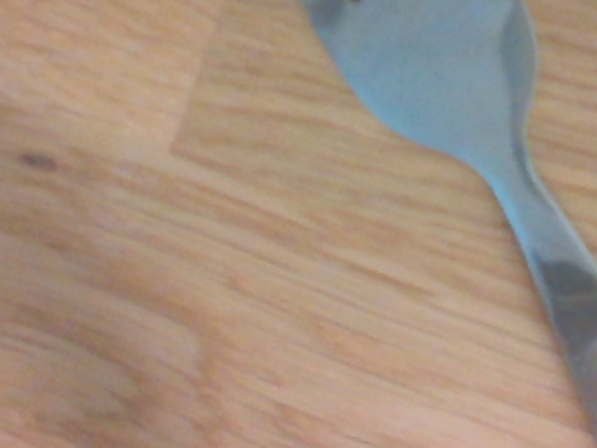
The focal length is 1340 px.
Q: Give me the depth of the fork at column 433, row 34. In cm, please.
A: 17 cm
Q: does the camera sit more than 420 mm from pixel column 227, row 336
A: No
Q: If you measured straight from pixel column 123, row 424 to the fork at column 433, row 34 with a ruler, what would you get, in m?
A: 0.06 m
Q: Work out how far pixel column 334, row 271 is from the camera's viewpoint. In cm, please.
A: 18 cm
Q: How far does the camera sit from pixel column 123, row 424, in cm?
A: 18 cm
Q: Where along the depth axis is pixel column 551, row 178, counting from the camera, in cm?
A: 17 cm
